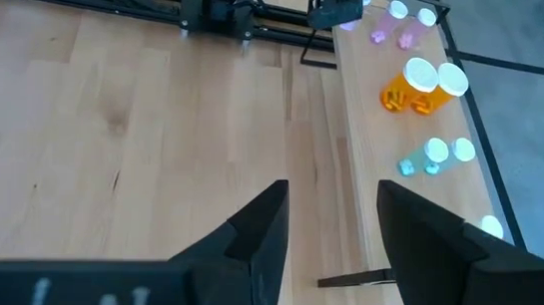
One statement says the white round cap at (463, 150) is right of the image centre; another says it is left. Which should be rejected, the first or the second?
the second
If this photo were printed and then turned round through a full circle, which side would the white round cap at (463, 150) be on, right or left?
right
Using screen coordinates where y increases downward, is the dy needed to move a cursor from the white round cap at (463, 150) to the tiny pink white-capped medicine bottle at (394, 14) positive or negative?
negative
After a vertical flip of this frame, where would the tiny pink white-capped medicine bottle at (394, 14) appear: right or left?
right
